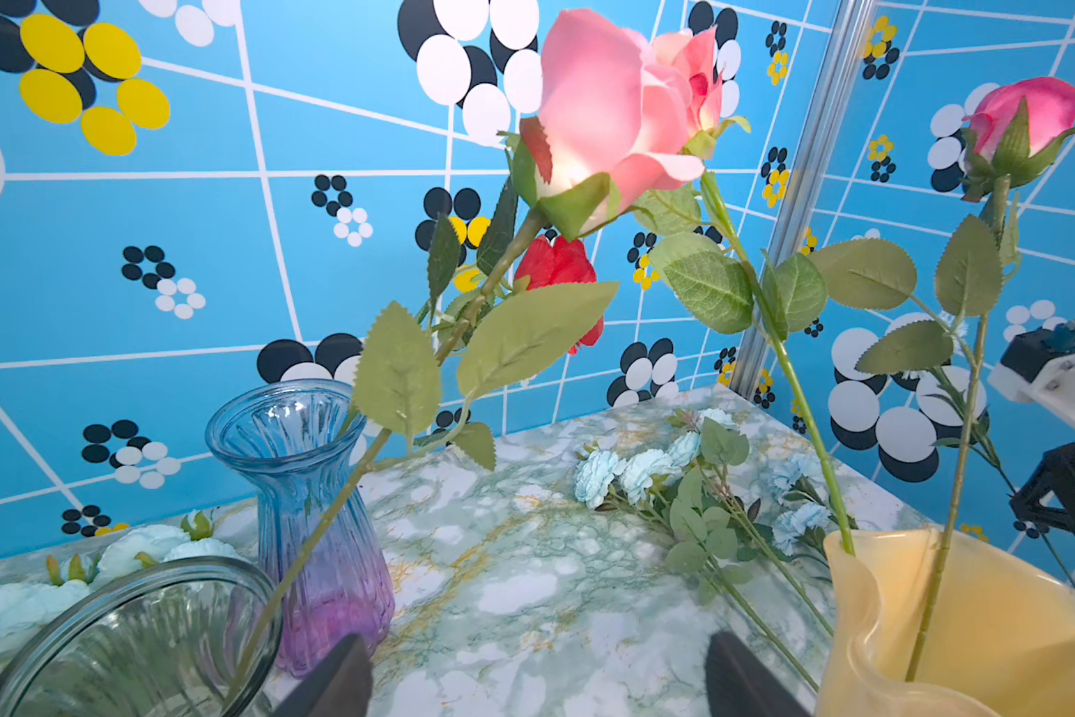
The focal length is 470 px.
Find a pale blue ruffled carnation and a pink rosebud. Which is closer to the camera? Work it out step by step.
Pale blue ruffled carnation: at (602, 465), depth ≈ 58.8 cm
Pink rosebud: at (1053, 97), depth ≈ 28.0 cm
Comparison: 28.0 < 58.8
Answer: pink rosebud
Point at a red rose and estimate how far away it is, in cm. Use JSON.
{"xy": [556, 263], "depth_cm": 30.5}
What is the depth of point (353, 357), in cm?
55.5
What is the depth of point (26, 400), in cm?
42.5
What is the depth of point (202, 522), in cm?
48.1
